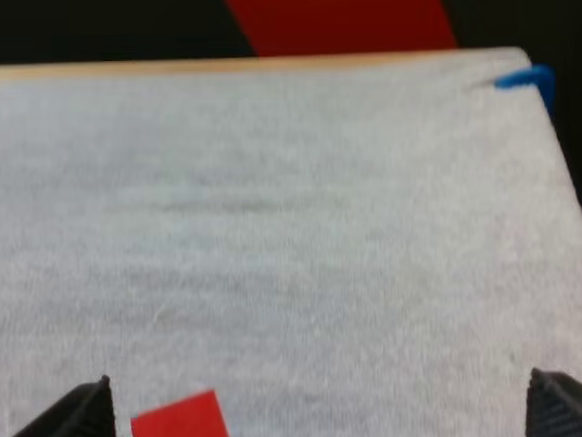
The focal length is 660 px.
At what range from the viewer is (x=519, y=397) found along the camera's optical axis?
370 mm

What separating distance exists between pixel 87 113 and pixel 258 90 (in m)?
0.171

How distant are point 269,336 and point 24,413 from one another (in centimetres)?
15.2

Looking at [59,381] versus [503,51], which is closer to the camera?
[59,381]

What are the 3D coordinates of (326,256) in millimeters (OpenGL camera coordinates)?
(25, -27, -471)

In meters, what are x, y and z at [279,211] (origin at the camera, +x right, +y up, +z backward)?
(-0.009, 0.006, -0.515)

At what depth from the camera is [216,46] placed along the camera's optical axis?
103.4cm

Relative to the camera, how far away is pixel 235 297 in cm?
44.7

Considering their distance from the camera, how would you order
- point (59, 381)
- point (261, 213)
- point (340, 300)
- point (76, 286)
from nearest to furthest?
point (59, 381), point (340, 300), point (76, 286), point (261, 213)

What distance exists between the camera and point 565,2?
0.947 m

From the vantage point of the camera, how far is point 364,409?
0.371 meters

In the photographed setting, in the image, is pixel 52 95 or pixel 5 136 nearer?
pixel 5 136

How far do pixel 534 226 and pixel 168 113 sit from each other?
1.161 feet

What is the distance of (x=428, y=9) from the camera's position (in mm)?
972

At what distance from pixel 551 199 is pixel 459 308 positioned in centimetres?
13.5

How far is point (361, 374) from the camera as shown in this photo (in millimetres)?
390

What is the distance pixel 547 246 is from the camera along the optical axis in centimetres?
46.1

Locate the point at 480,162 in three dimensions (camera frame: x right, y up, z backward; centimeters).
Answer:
(15.4, 4.5, -54.2)

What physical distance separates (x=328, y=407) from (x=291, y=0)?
2.436 feet

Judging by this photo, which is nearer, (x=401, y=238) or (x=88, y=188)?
(x=401, y=238)

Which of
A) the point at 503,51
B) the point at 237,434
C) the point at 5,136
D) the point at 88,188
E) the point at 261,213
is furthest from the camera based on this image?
the point at 503,51

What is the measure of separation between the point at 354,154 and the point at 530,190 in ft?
0.472

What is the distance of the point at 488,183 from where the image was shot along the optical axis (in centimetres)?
52.1
